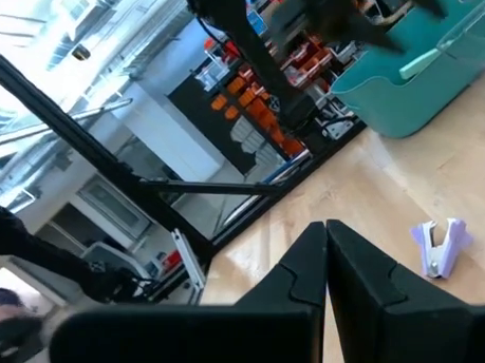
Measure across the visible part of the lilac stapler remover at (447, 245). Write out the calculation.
Actual size: about 4.6 cm
Endpoints: (421, 254), (471, 239)
Size in pixels = sqrt((471 - 421)^2 + (254 - 239)^2) = 52 px
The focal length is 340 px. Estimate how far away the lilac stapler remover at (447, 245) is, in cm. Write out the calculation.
Distance = focal length * actual size / size in pixels = 340 * 4.6 / 52 = 30.1 cm
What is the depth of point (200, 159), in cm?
501.6
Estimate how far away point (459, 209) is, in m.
0.347
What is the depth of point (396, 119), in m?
0.524
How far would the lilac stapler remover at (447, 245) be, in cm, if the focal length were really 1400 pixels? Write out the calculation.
Distance = focal length * actual size / size in pixels = 1400 * 4.6 / 52 = 123.8 cm
